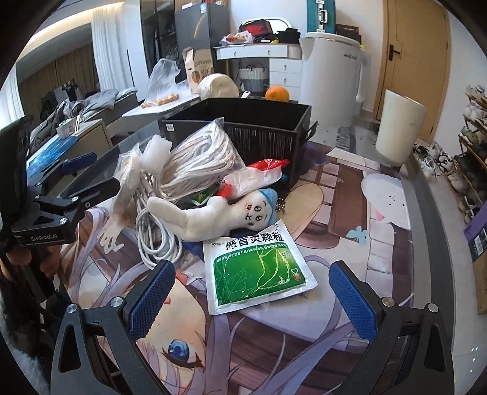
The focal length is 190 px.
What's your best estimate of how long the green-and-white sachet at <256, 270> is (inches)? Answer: 3.1 in end to end.
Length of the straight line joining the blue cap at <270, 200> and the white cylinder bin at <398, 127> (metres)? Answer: About 0.263 m, straight-line.
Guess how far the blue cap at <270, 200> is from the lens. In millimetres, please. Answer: It's 159 mm away.
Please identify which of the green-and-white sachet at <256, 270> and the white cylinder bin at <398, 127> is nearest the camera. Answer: Going with the green-and-white sachet.
